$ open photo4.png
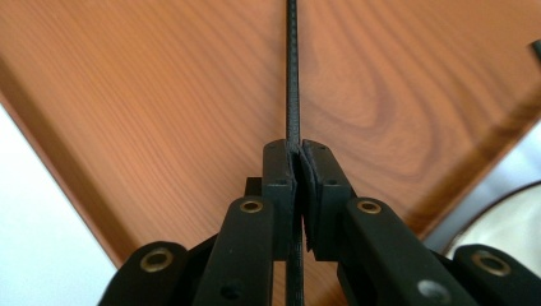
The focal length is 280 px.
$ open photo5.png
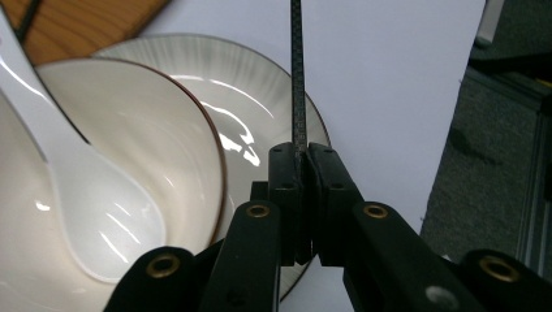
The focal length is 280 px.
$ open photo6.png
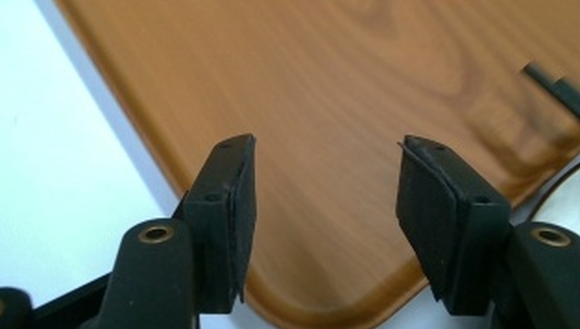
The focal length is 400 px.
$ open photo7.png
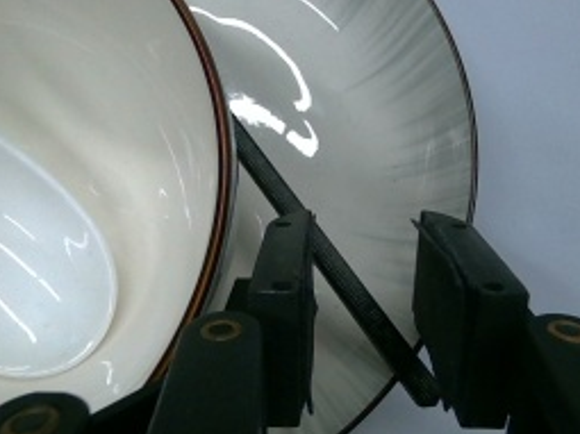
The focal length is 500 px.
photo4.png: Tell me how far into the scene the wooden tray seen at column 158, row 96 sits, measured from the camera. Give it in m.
Approximately 0.13 meters.
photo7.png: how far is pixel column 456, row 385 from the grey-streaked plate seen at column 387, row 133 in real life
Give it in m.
Somewhere around 0.08 meters.
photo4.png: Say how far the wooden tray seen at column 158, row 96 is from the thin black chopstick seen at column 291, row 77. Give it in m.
Roughly 0.06 meters.
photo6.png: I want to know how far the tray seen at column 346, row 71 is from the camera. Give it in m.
I'd say 0.18 meters.
